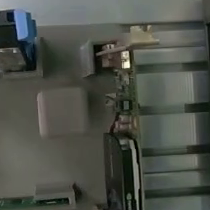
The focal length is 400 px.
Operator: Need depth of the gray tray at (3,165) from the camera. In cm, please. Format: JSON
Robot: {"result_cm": 35.7}
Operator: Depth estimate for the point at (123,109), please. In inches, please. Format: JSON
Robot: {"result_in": 12.2}
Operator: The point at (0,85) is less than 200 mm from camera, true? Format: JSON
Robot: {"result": false}
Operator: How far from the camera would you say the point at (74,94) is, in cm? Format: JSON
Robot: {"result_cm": 35.9}
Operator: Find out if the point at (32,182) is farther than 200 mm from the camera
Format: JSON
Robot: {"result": true}
